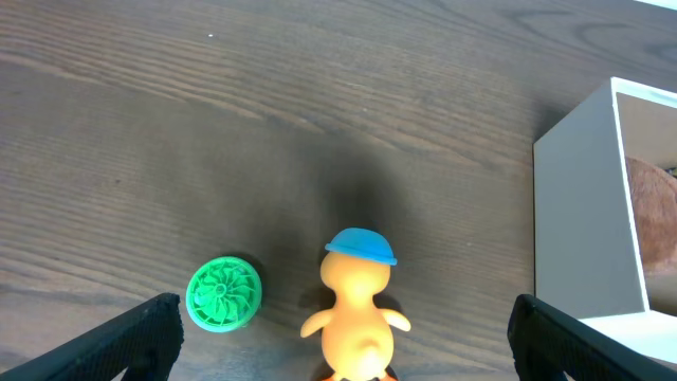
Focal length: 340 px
[request] Which of the brown plush at <652, 183> or the blue cap at <358, 242> does not have the other one to its left, from the camera's view?
[reply] The blue cap
[request] Suppose the camera were aimed squarely at the duck at <358, 342>. Which way, left or right, should it pan to center the brown plush at <652, 183>?
[reply] Right
[request] Which of the duck at <358, 342> or the brown plush at <652, 183> sits with a smaller gap to the image's upper border?
[reply] The brown plush
